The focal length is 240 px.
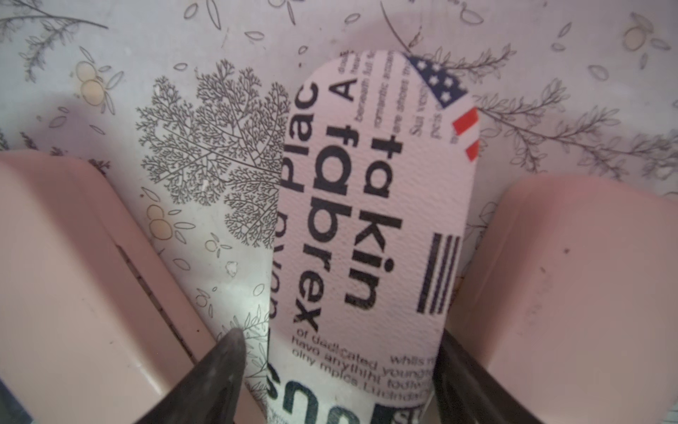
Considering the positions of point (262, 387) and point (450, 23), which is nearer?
point (450, 23)

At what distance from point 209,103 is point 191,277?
0.245 feet

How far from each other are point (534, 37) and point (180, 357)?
18.8 centimetres

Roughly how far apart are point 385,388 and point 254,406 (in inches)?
3.66

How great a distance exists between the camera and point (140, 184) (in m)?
0.10

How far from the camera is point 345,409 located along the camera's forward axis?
7.7 cm

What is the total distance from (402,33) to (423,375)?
0.374 ft

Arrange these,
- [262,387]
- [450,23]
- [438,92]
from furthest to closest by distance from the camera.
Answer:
[262,387]
[450,23]
[438,92]

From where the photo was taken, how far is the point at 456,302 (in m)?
0.12

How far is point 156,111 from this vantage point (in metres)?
0.10

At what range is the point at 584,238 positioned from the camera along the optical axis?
83 mm

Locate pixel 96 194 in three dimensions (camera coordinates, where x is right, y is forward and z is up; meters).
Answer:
(-0.096, 0.095, 0.006)

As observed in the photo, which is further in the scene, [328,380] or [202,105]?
[202,105]

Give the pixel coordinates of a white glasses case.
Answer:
(367, 220)

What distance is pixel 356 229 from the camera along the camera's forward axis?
69 mm

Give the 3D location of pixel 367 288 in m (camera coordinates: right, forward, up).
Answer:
(0.009, 0.070, -0.022)

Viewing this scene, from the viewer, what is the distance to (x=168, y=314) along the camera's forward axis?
10.5cm

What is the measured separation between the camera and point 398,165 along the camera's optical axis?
6.5 cm
